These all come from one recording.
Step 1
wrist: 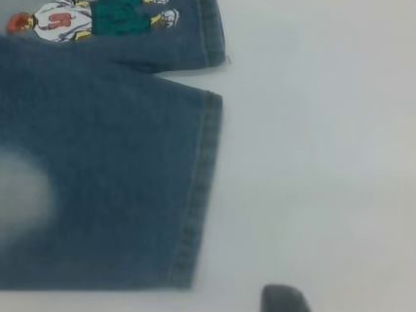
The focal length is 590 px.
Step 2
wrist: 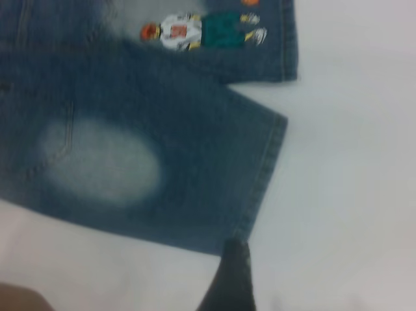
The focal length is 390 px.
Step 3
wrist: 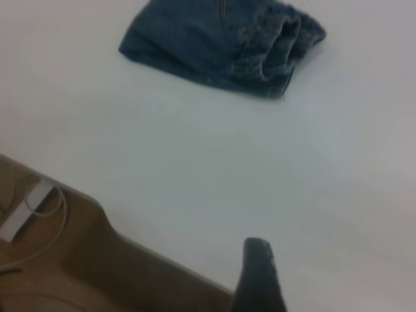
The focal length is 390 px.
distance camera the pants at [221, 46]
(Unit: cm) The z-distance from the camera to the pants at [221, 46] is 57.4 centimeters.
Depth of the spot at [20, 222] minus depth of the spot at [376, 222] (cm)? The distance from the camera to the spot at [20, 222] exceeds that to the spot at [376, 222] by 93.2 centimeters.
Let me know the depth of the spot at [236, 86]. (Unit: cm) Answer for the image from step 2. The range from the camera to the spot at [236, 86] is 51.3 centimeters.
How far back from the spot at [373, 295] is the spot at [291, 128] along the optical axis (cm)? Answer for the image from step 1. The front-to-back separation from the spot at [373, 295] back to the spot at [291, 128] is 8.4 centimeters.
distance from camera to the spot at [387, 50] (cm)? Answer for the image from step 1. The estimated depth of the spot at [387, 50] from the camera is 57.7 centimeters.
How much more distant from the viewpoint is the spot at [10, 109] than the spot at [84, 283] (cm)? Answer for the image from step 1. The spot at [10, 109] is farther from the camera than the spot at [84, 283] by 9.1 centimeters.
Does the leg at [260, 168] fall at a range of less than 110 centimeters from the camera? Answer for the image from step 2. Yes
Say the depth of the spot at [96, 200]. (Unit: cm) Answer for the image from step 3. The camera is separated from the spot at [96, 200] by 48.6 centimeters.
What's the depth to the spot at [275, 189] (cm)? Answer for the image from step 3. The depth of the spot at [275, 189] is 48.4 centimeters.
